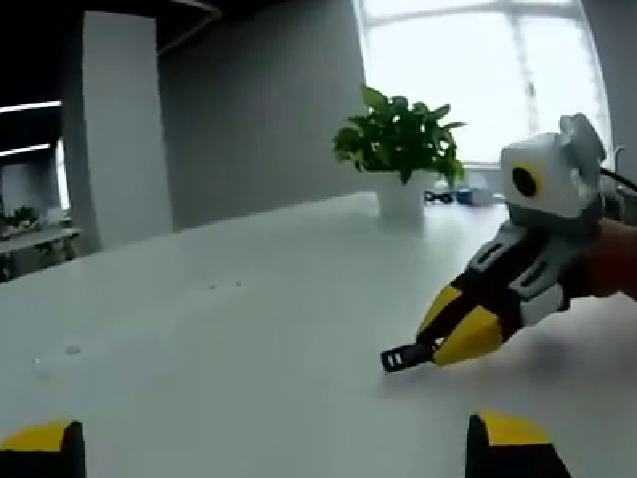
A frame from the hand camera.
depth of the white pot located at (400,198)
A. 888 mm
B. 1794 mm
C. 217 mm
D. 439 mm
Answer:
A
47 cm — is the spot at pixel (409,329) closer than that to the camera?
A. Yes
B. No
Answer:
A
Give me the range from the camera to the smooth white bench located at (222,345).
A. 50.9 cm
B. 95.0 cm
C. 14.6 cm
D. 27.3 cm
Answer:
D
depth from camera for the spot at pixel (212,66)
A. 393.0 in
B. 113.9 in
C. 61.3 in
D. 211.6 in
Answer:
B
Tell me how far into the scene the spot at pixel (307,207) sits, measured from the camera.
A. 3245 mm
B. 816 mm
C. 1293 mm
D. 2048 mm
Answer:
C
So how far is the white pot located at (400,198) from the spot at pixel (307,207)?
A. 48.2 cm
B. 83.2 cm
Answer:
A
